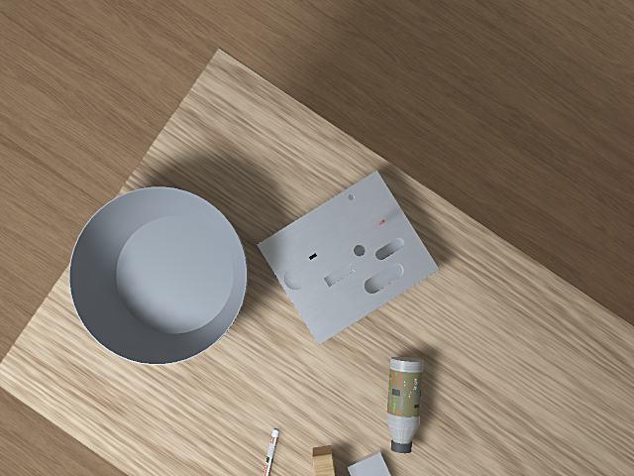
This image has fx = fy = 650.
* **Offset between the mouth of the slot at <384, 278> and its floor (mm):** 16
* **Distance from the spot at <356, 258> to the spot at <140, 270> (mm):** 327
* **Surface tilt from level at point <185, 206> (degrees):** 63
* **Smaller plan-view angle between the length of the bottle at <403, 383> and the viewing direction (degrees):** 5
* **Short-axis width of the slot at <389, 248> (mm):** 16
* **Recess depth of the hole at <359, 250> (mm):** 31
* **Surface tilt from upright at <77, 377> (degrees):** 90
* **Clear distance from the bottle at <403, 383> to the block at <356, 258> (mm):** 73
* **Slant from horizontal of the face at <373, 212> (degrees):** 0
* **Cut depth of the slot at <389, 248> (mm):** 30
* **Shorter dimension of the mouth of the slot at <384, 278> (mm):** 22
